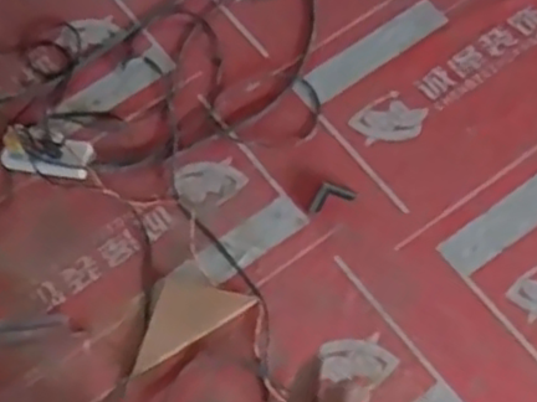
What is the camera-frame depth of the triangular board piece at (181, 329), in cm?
160.8
